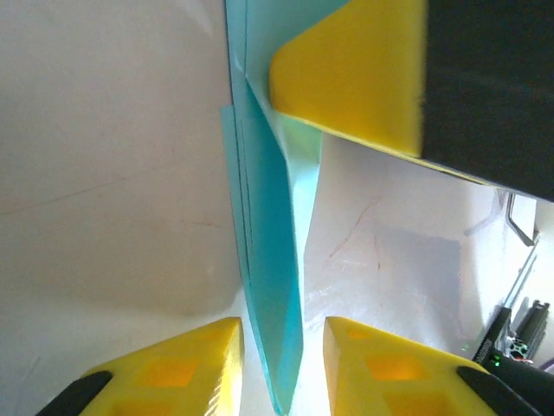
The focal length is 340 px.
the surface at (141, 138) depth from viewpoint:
0.080 m
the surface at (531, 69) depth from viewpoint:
0.063 m
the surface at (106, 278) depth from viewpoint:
0.079 m
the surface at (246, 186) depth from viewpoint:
0.105 m
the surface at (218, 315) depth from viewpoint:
0.105 m
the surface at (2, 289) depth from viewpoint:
0.065 m
